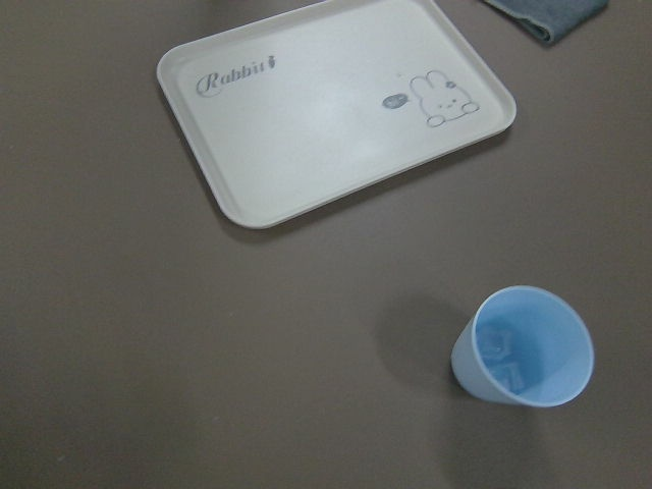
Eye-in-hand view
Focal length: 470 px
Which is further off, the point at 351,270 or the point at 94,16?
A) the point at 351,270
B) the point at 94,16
B
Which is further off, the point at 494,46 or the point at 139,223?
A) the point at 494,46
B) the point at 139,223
A
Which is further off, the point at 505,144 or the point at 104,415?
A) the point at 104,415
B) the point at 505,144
B
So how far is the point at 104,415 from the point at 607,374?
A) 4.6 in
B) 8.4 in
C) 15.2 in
C
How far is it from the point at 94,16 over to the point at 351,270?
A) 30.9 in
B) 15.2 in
B
